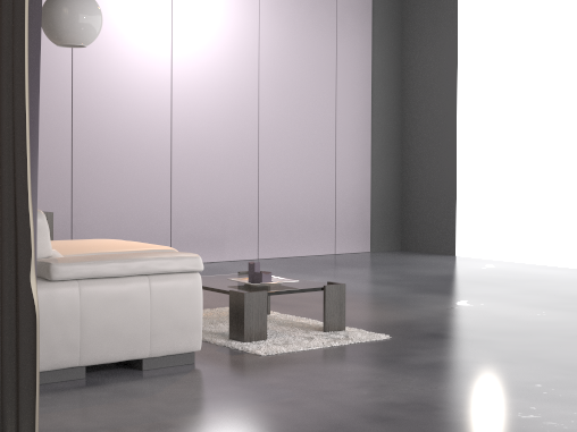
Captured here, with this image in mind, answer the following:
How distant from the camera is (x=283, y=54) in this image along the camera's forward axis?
1028 centimetres

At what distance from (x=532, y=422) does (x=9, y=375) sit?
2.11 metres

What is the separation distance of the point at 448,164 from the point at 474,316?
4523 millimetres

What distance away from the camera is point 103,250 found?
21.6 ft

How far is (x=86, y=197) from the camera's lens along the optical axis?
9088mm

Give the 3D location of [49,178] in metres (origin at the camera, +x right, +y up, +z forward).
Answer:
(-2.09, 0.33, 8.88)

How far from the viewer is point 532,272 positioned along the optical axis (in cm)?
905

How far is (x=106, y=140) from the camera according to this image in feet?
30.1

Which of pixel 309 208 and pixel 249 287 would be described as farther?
pixel 309 208

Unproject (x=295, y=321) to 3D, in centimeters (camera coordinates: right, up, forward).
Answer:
(5, -64, 614)

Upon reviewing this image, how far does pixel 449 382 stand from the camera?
4.49m

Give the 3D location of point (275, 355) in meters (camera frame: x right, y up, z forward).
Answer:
(-0.06, -0.71, 5.13)

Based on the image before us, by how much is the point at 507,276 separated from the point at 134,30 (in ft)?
13.3

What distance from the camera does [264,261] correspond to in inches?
395

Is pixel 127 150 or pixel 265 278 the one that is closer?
pixel 265 278

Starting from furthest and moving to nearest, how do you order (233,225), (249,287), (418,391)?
(233,225)
(249,287)
(418,391)

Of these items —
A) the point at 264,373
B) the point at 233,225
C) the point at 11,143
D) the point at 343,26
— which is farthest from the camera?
the point at 343,26

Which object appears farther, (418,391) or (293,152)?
(293,152)

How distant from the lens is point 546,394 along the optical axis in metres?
4.27

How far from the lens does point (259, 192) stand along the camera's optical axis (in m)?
10.2

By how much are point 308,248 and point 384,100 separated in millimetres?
1932

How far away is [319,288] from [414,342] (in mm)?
625

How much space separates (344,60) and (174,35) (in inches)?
82.2
